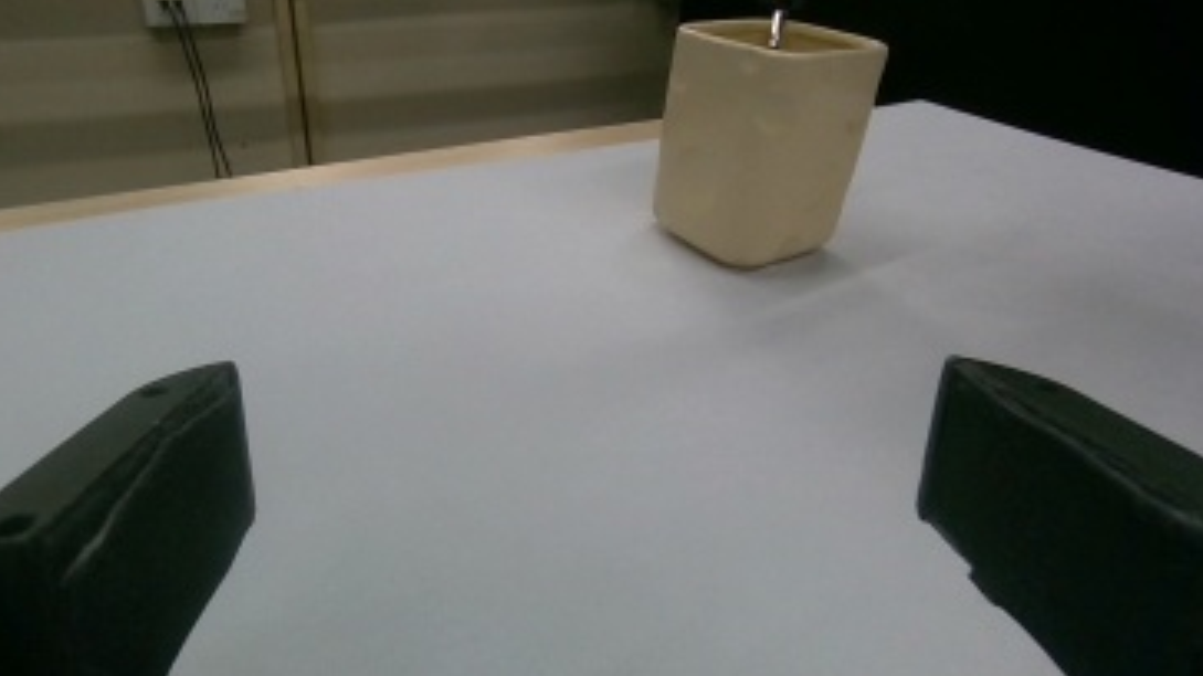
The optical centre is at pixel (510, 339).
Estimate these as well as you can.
Prompt: In centimetres, what is the displacement from the camera's optical center to the white wall socket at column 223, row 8? Use the axes x right, y down, z forward.
Response: (-51.9, -60.0, 128.6)

Prompt: Can you work out the 3D position of the cream square cup relative to the camera? Please use x right, y down, z forward and give the numbers in centimetres.
Response: (11.6, -10.4, 32.0)

